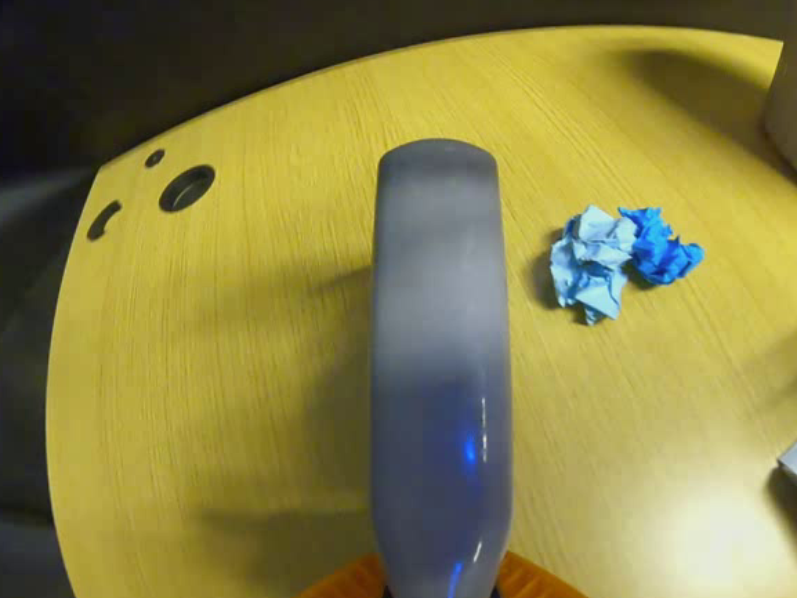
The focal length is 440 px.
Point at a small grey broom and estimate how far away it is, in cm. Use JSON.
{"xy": [439, 370], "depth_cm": 10.4}
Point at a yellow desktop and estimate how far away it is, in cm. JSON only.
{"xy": [224, 398], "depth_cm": 20.5}
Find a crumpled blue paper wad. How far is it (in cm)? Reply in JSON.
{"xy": [618, 257], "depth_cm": 19.0}
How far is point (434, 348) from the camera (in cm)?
10.5
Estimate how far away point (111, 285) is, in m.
0.248
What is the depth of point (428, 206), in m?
0.115
